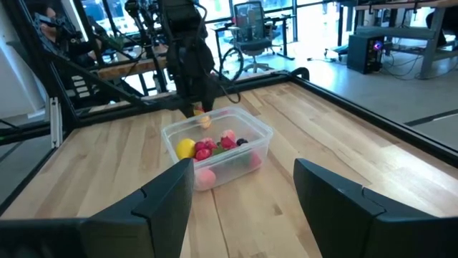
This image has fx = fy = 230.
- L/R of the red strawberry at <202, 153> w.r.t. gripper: left
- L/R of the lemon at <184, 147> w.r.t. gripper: left
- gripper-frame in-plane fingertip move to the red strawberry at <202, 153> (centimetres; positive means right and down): -6, 13
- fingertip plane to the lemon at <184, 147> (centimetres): 30
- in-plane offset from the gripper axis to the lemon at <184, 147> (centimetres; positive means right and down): -9, 13
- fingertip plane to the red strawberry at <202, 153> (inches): 11
